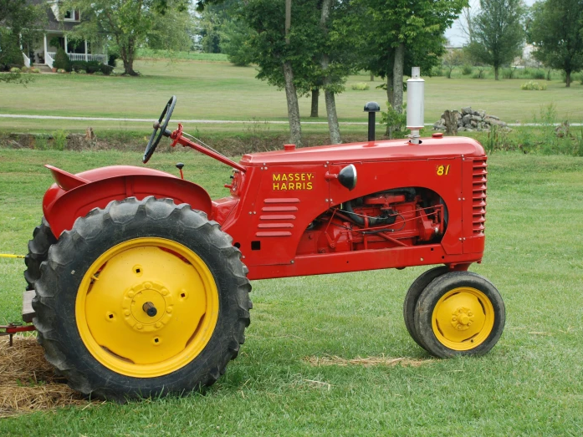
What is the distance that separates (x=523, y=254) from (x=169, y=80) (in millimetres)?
44950

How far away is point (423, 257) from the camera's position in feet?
17.3

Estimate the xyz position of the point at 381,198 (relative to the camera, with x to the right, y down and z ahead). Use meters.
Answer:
(0.62, -0.14, 5.25)

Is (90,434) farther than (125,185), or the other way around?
(125,185)

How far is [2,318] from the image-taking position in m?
6.05

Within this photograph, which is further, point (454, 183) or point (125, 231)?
point (454, 183)

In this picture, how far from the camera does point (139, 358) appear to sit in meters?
4.28

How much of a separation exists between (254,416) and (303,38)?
69.8ft

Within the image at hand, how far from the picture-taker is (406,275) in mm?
9024

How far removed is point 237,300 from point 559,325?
319cm

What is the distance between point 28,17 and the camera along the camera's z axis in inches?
1204

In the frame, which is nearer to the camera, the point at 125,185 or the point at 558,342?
the point at 125,185

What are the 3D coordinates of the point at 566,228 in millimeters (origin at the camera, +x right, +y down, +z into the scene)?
(4420, 161, 12187)

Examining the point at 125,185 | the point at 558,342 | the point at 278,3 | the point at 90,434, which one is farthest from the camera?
the point at 278,3

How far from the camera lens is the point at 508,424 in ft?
12.8

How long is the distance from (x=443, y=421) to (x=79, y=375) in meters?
1.94

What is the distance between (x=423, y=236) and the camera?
5.37 m

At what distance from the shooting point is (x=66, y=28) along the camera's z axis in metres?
58.7

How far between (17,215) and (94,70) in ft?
144

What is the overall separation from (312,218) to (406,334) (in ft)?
5.09

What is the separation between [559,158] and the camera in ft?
68.5

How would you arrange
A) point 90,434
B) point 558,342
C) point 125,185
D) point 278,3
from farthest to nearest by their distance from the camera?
point 278,3, point 558,342, point 125,185, point 90,434

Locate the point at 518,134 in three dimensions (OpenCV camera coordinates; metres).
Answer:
(7.35, -2.71, 24.62)
